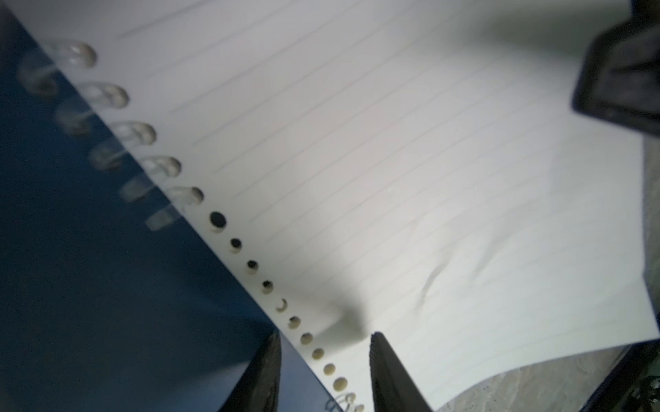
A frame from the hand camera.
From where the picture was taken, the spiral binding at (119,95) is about 66 mm away.
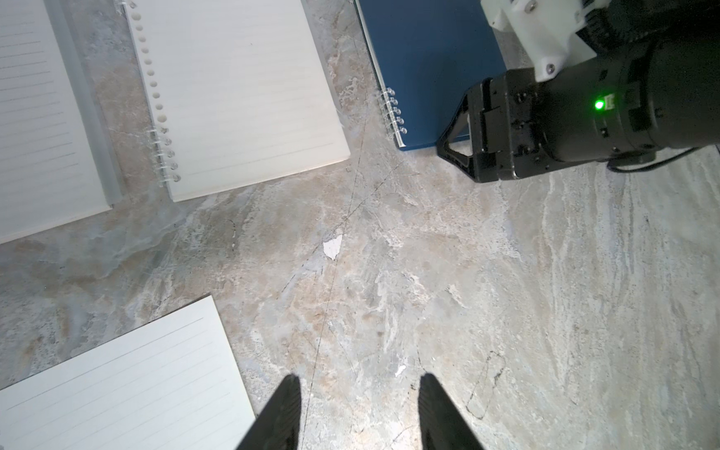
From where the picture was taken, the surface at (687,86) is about 124 mm away.
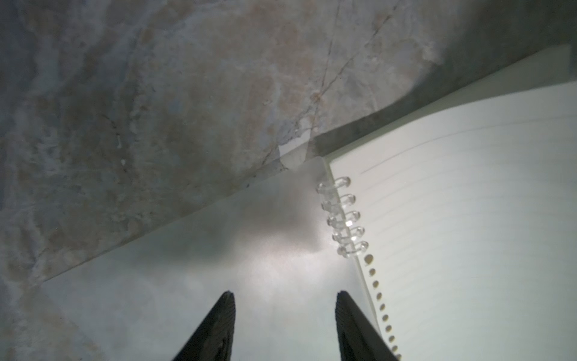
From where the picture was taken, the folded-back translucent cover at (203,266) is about 119 mm away.
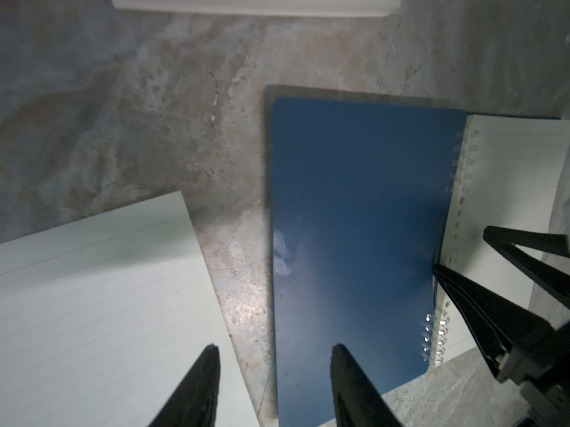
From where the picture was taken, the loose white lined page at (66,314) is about 114 mm away.
